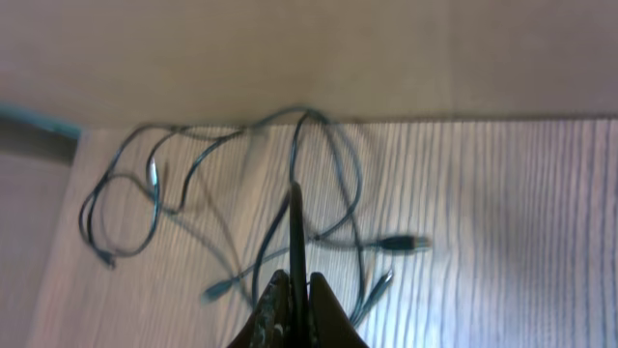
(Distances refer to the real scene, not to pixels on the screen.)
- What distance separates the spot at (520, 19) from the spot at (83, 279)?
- 58.9cm
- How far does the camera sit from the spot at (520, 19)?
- 15.1cm
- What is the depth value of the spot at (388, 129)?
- 30.9cm
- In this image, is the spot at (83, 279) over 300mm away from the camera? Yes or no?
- yes
